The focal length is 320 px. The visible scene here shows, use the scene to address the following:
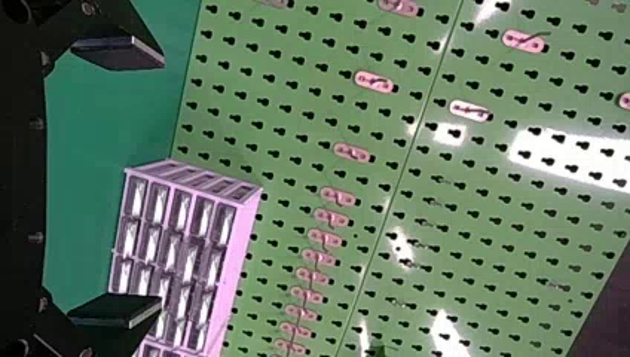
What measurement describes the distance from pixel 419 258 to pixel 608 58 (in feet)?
1.734

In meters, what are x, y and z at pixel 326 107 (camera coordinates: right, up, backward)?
(0.025, 0.151, -0.666)

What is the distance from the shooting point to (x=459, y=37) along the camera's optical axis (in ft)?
2.032

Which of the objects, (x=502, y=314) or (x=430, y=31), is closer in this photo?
(x=430, y=31)

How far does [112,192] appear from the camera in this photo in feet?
1.811

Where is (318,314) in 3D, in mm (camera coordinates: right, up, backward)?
(11, -320, -765)

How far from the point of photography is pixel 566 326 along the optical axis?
0.716 m

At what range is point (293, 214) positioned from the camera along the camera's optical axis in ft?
2.356

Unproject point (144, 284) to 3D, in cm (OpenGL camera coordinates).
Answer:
(-31.4, -19.3, -59.2)

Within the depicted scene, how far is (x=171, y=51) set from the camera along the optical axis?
601 mm

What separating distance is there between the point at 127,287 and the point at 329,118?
20.34 inches

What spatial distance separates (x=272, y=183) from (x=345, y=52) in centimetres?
31.2

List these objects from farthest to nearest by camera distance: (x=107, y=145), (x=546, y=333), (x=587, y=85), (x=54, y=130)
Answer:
(x=546, y=333) > (x=587, y=85) > (x=107, y=145) > (x=54, y=130)

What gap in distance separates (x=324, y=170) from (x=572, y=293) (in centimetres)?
61.2

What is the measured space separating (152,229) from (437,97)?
601mm

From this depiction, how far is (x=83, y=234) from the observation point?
20.21 inches

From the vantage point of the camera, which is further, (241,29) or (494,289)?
(494,289)

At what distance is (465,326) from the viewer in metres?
0.737

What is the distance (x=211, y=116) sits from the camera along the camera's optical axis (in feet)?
2.258

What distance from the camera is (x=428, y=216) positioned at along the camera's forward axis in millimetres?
693

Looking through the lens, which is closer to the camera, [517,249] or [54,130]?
[54,130]

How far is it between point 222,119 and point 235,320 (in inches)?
18.99

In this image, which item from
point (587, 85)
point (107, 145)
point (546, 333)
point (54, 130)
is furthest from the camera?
point (546, 333)
